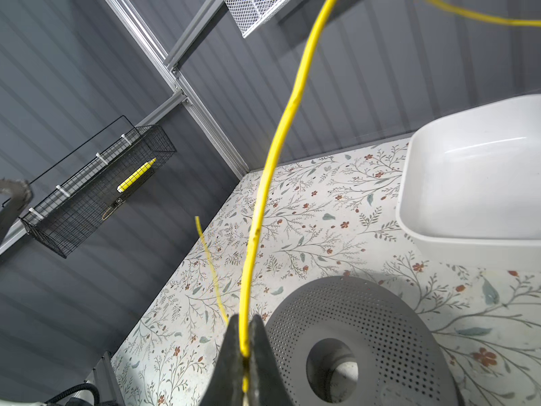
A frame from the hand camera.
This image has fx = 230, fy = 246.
Q1. what is distance of the dark grey perforated spool at (373, 316) to the camera
A1. 257 millimeters

Q2. what is distance of the spot at pixel (483, 99) to the camera
A2. 469 millimeters

Q3. what is distance of the spot at pixel (151, 183) to the camera
A3. 718 millimeters

Q4. what is distance of the spot at pixel (508, 52) to the camera
A4. 411 millimeters

Q5. what is distance of the spot at pixel (339, 136) to the camera
A5. 665 millimeters

Q6. what is distance of the spot at pixel (380, 272) to the camera
A6. 359 millimeters

